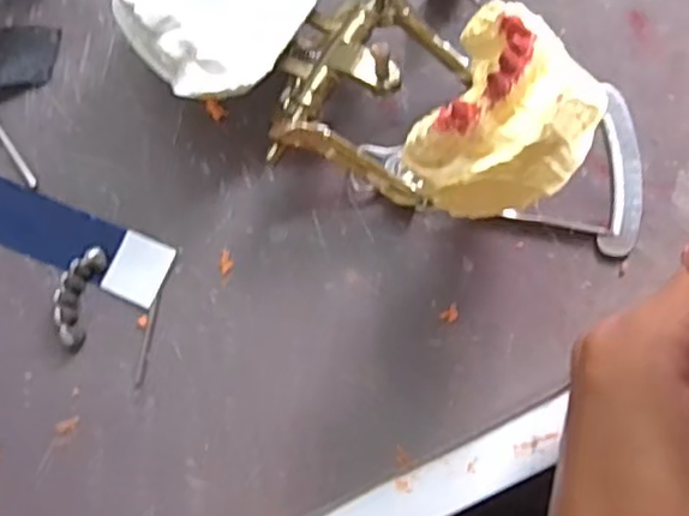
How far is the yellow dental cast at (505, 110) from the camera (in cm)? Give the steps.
Edge pixels: (541, 16), (438, 210)
Real span ≈ 5.6 cm
Apparent span = √((541 − 438)² + (210 − 16)²) = 220 px
Focal length ≈ 760 px
Depth = focal length × real span ÷ apparent span = 760 × 5.6 ÷ 220 = 19.3 cm
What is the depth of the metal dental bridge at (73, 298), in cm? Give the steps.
Edge pixels: (96, 246), (64, 350)
Real span ≈ 3.6 cm
Apparent span = √((96 − 64)² + (350 − 246)²) = 109 px
Depth = focal length × real span ÷ apparent span = 760 × 3.6 ÷ 109 = 25.1 cm
